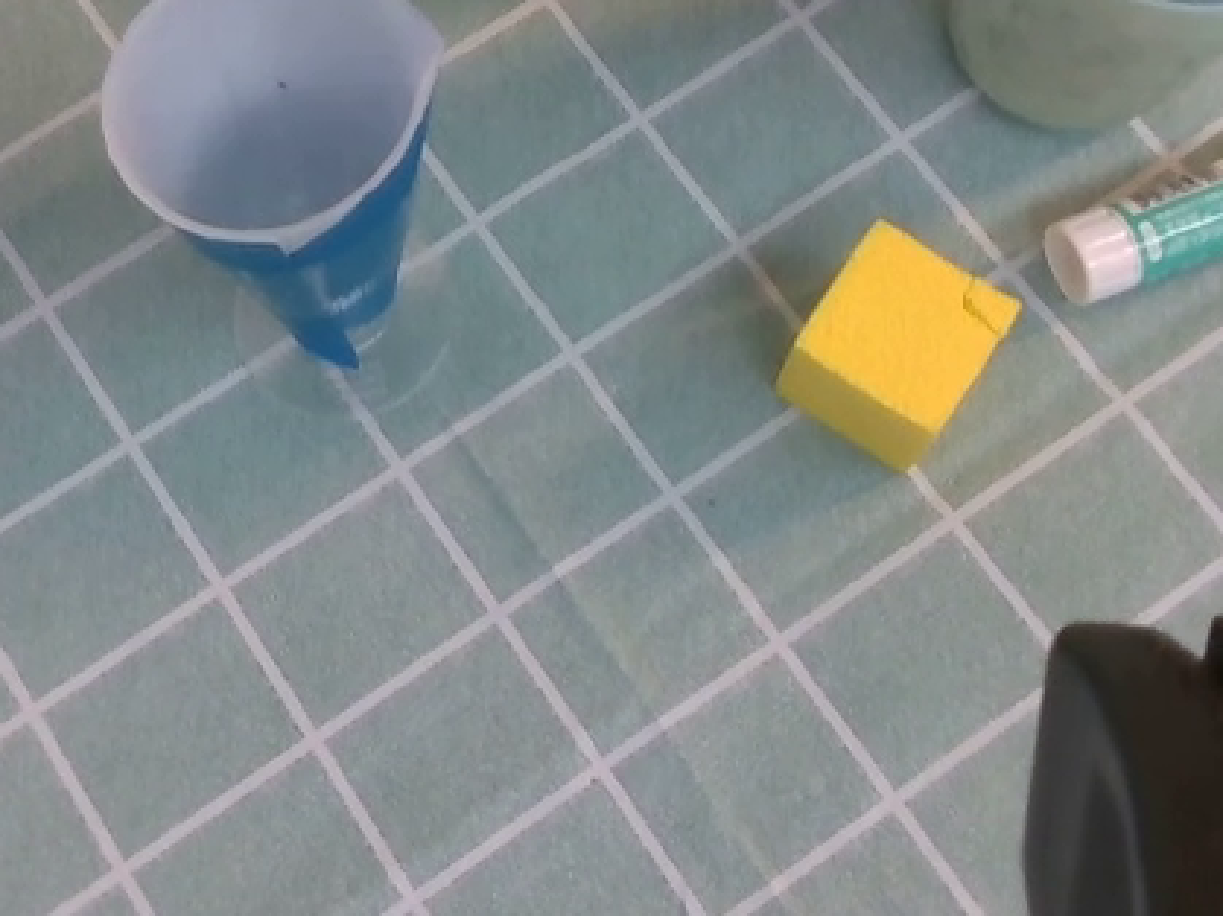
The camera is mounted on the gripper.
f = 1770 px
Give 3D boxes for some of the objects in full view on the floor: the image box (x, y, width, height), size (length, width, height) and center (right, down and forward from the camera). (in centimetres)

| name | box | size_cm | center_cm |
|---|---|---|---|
| yellow cube | [776, 222, 246, 248] | [3.9, 3.5, 3.6] | [6.0, -2.2, 39.4] |

